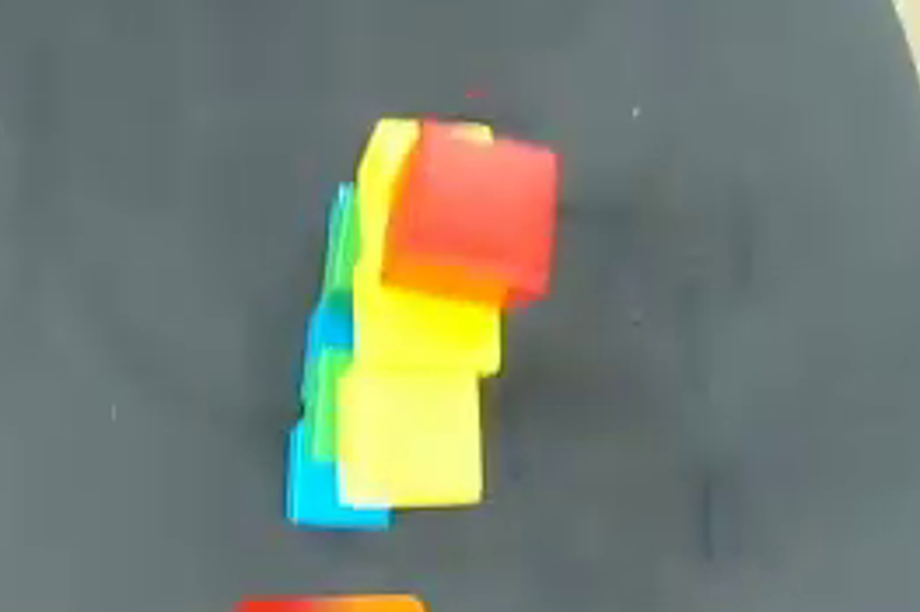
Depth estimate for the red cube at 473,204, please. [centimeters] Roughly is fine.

14 centimeters

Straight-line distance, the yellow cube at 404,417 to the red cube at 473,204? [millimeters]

50 millimeters

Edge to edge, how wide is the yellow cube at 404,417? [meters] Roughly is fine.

0.03 meters

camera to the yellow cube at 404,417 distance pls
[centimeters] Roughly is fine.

16 centimeters

